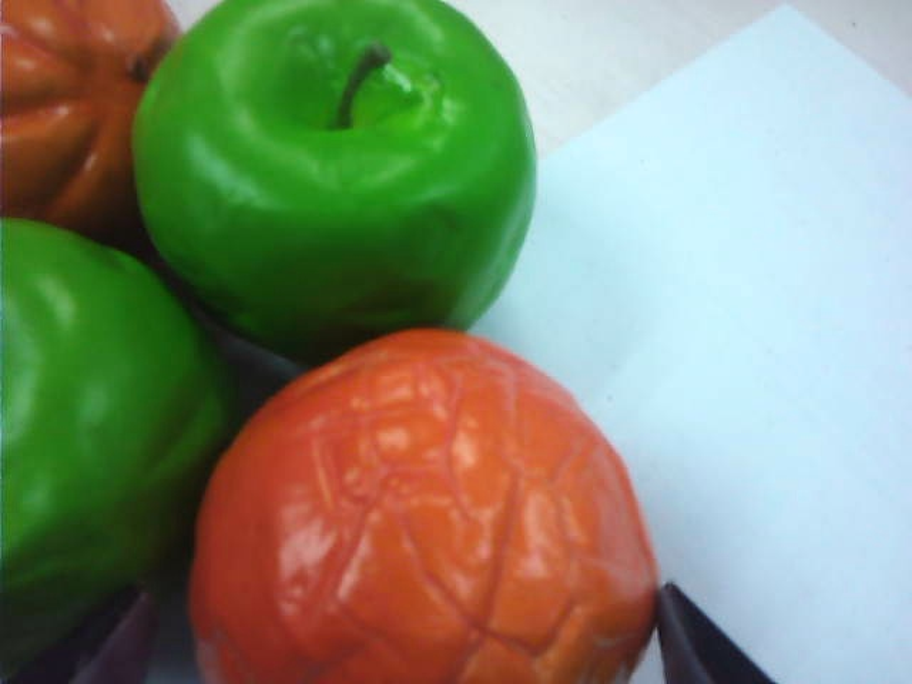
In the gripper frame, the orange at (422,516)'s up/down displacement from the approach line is two centimetres up.
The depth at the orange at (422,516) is eight centimetres.
